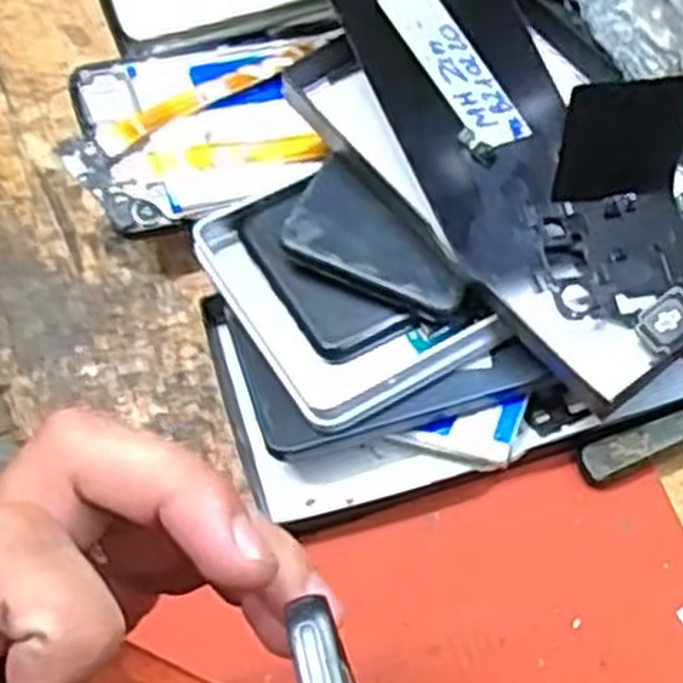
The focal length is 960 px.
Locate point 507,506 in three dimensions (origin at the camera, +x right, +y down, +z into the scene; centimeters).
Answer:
(6.3, 6.2, 35.5)

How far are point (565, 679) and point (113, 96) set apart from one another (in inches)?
11.45

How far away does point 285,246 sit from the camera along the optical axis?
1.236 feet

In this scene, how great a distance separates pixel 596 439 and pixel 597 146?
0.343 ft

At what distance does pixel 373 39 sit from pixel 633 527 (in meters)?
0.207

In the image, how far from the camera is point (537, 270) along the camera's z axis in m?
0.352

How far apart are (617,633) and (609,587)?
0.69 inches

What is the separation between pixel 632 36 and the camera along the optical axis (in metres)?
0.366

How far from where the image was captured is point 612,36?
0.369m

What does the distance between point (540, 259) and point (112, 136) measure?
0.178m

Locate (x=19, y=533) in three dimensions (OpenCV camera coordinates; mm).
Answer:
(-59, 37, 191)

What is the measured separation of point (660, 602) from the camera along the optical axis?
326 mm

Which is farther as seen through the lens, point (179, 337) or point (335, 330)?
point (179, 337)

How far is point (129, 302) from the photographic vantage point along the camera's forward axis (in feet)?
1.389

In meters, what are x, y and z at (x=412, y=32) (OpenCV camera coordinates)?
(0.030, -0.112, 0.386)

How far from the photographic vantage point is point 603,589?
333 mm

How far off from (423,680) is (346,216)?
174 mm

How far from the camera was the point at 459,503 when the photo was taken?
14.06 inches

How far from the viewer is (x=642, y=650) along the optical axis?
0.319 meters
